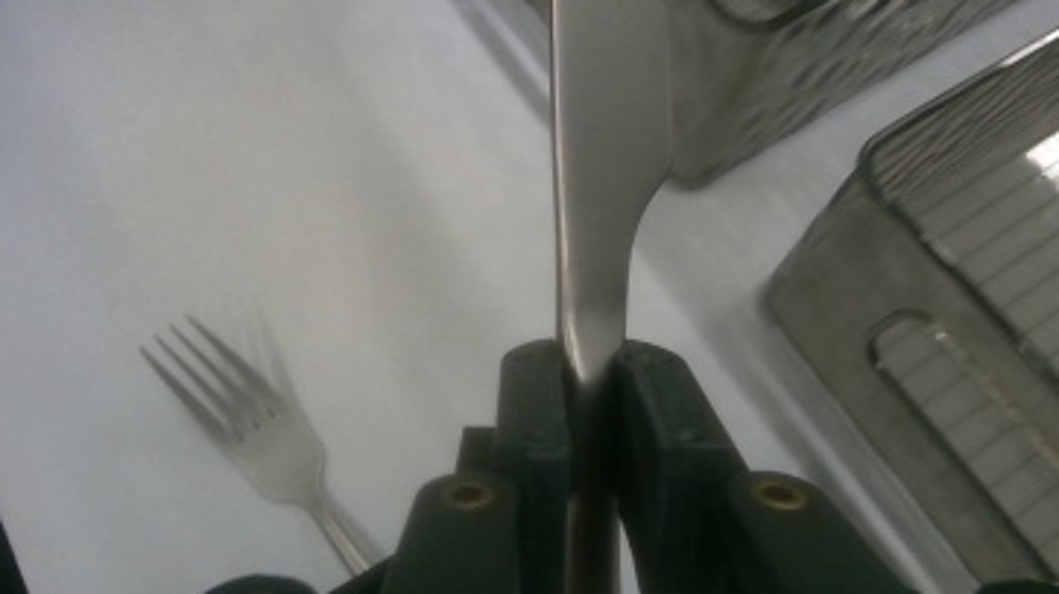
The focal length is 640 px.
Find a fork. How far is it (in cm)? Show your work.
Position in the image: (258, 428)
Endpoints: (243, 469), (303, 414)
Apparent span = sqrt((303 - 243)**2 + (469 - 414)**2) = 81 px
True span ~ 2.5 cm
Distance from the camera = focal length * true span / apparent span = 640 * 2.5 / 81 = 19.8 cm
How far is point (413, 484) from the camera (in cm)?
19.8
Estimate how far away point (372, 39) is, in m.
0.248
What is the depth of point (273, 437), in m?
0.200
